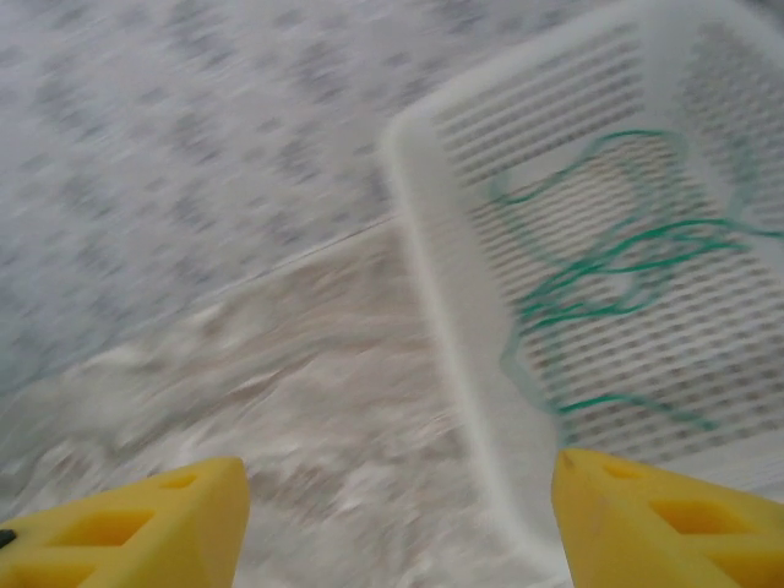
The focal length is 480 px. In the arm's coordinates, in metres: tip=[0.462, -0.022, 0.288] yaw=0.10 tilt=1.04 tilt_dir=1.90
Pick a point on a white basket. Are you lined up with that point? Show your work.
White basket: at (690, 67)
Spot straight below the gripper: (528, 540)
Gap right in the image ~ 0.172 m
Gap up in the image ~ 0.319 m
Image right, in the arm's axes = (cos(yaw), sin(yaw)) = (cos(0.10), sin(0.10)) = (0.995, 0.100)
Image up, in the arm's axes = (-sin(yaw), cos(yaw)) = (-0.100, 0.995)
Move = gap right * image right + gap up * image up = 0.172 * (0.995, 0.100) + 0.319 * (-0.100, 0.995) = (0.139, 0.335) m
Target = tip + move = (0.462, -0.022) + (0.139, 0.335) = (0.601, 0.313) m
Length of the move = sqrt(0.139**2 + 0.335**2) = 0.363 m
Lined up (within 0.02 m)? 0.363 >= 0.02, so no
